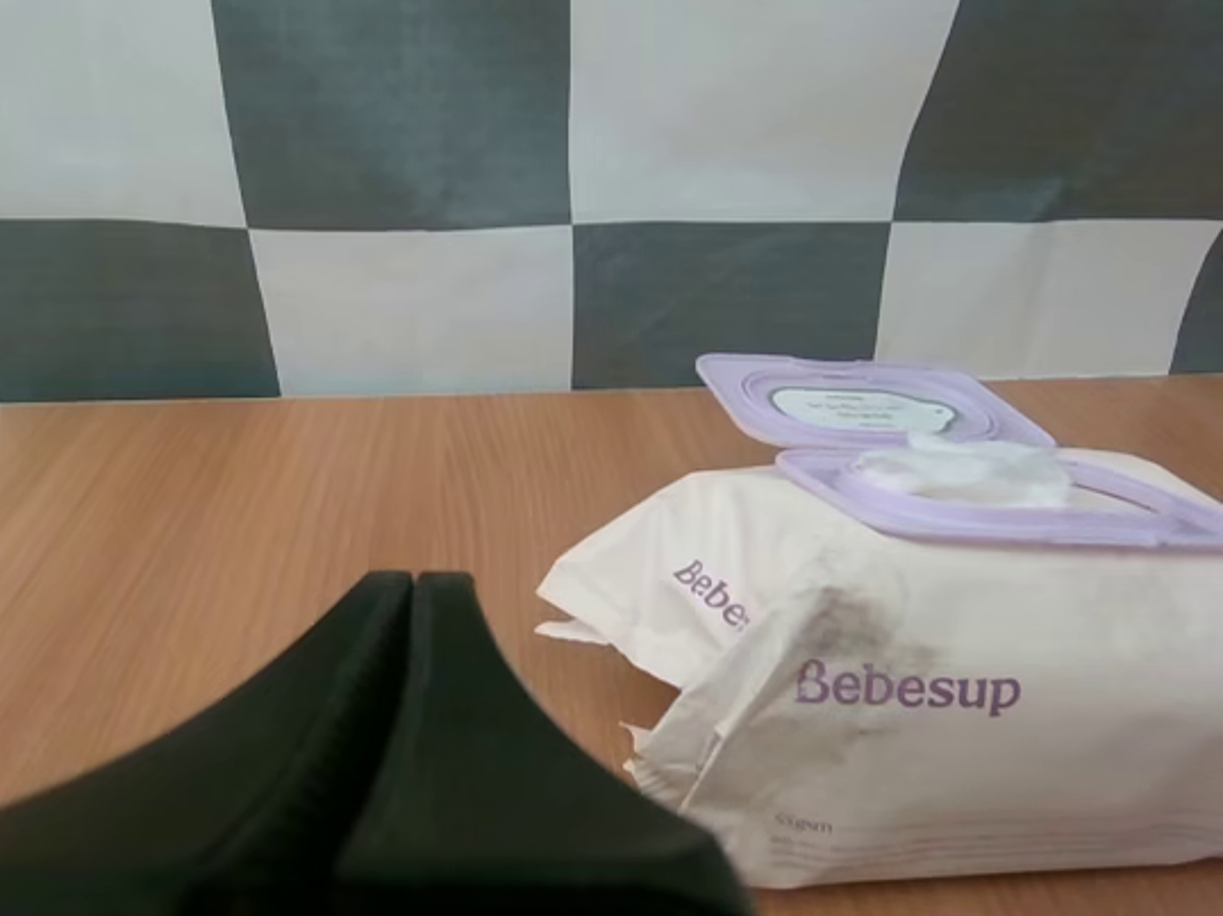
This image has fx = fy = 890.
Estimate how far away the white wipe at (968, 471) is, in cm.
24.7
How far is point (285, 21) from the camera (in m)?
0.376
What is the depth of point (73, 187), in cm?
41.6
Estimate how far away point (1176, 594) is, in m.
0.214
